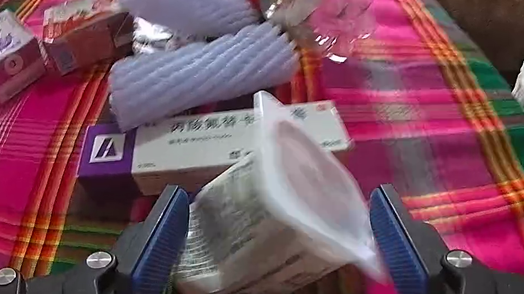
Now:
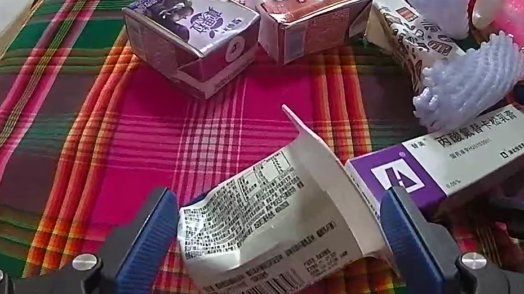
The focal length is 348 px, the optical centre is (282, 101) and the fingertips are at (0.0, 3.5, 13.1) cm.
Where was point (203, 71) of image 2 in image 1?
out of view
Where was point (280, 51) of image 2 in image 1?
[54, 64]
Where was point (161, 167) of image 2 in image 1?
out of view
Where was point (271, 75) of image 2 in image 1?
[52, 84]
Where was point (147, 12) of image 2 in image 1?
out of view
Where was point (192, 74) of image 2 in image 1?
out of view
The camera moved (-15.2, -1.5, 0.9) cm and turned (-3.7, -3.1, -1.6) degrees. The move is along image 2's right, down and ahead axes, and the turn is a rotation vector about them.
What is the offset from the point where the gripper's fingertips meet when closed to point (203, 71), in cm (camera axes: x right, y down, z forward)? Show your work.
Match in image 1: out of view, so can't triangulate
Estimated depth ≈ 17.7 cm
Right of the camera = (x - centre x) · depth / focal length = (203 - 282) · 17.7 / 348 = -4.0 cm
Down from the camera = (y - centre y) · depth / focal length = (71 - 101) · 17.7 / 348 = -1.5 cm
Offset = (right, down, depth) - fingertips = (-4.0, -1.5, 17.7) - (0.0, 3.5, 13.1) = (-4.0, -5.0, 4.6) cm
Between the fingers? no
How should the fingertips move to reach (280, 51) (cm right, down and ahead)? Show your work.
Match in image 1: (54, 64)
Lens distortion: too large to triangulate
Estimated depth ≈ 20.9 cm
Right of the camera = (x - centre x) · depth / focal length = (280 - 282) · 20.9 / 348 = -0.1 cm
Down from the camera = (y - centre y) · depth / focal length = (51 - 101) · 20.9 / 348 = -3.0 cm
Offset = (right, down, depth) - fingertips = (-0.1, -3.0, 20.9) - (0.0, 3.5, 13.1) = (-0.1, -6.5, 7.8) cm
Between the fingers? no
